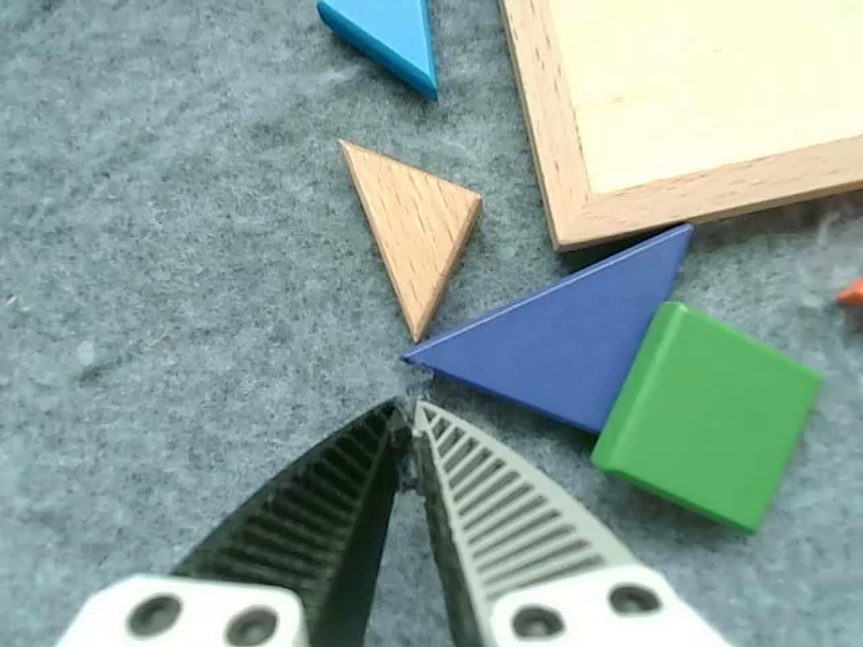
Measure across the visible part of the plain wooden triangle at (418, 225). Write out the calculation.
True size ≈ 2.5 cm
Opposite edges: (375, 242), (482, 202)
Apparent size = √((482 - 375)² + (242 - 202)²) = 114 px
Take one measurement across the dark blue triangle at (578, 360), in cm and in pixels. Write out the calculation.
True size ≈ 2.9 cm
Opposite edges: (545, 288), (605, 419)
Apparent size = √((605 - 545)² + (419 - 288)²) = 144 px
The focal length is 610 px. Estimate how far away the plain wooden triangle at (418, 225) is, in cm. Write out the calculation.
Distance from the camera = focal length × true size / apparent size = 610 × 2.5 / 114 = 13.4 cm
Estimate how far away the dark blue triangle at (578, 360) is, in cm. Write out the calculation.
Distance from the camera = focal length × true size / apparent size = 610 × 2.9 / 144 = 12.3 cm
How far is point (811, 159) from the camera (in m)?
0.124
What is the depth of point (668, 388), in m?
0.117
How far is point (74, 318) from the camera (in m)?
0.145
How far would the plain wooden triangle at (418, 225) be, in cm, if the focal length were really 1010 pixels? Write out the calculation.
Distance from the camera = focal length × true size / apparent size = 1010 × 2.5 / 114 = 22.1 cm
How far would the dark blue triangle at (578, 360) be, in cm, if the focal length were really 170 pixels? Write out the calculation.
Distance from the camera = focal length × true size / apparent size = 170 × 2.9 / 144 = 3.4 cm
